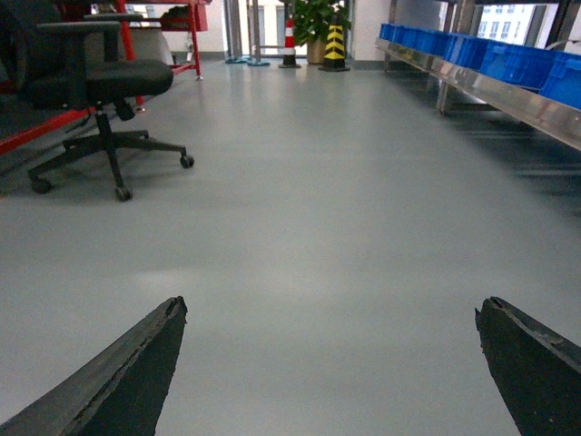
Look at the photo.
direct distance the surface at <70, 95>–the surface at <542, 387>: 151.3 centimeters
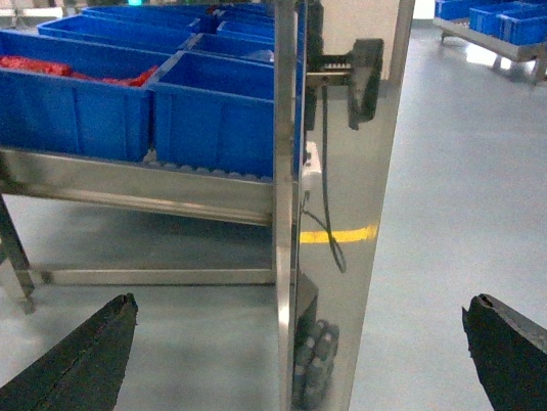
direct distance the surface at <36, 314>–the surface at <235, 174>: 54.9 centimeters
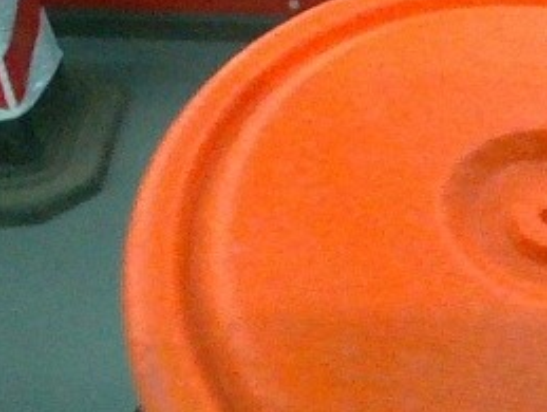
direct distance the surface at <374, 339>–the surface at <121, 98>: 127.2 centimeters
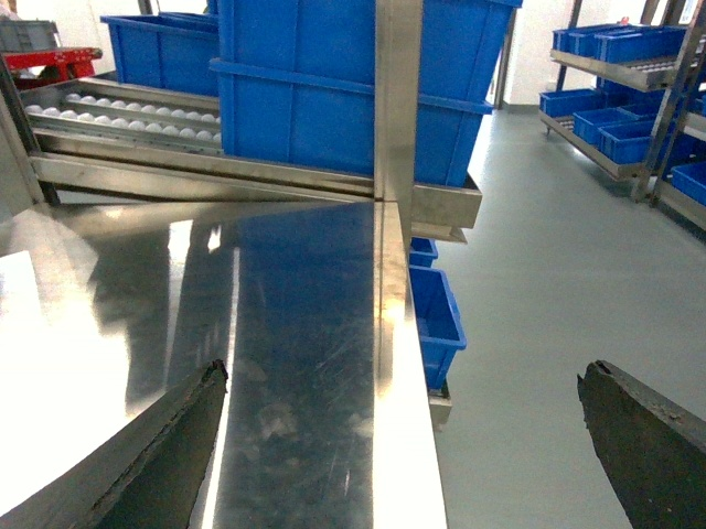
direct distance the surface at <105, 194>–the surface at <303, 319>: 52.9 centimeters
